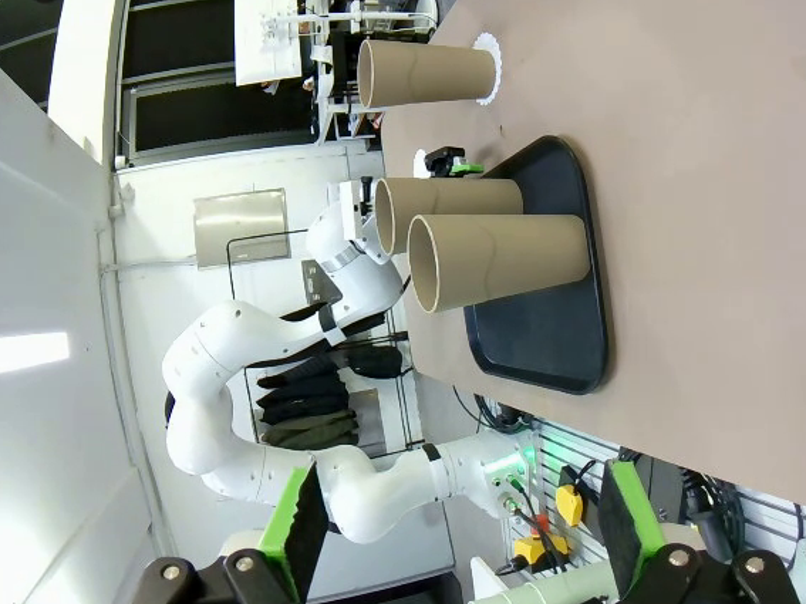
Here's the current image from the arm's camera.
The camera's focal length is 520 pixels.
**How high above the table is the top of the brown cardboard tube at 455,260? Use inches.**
It reaches 6.3 inches.

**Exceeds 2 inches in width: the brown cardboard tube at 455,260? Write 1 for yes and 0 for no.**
1

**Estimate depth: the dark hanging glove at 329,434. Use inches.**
The camera is 153.2 inches from the dark hanging glove at 329,434.

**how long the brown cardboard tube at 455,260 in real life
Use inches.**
Probably 6.6 inches.

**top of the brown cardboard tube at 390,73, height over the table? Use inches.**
It reaches 6.2 inches.

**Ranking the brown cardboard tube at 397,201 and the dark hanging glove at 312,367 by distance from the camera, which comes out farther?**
The farther one is the dark hanging glove.

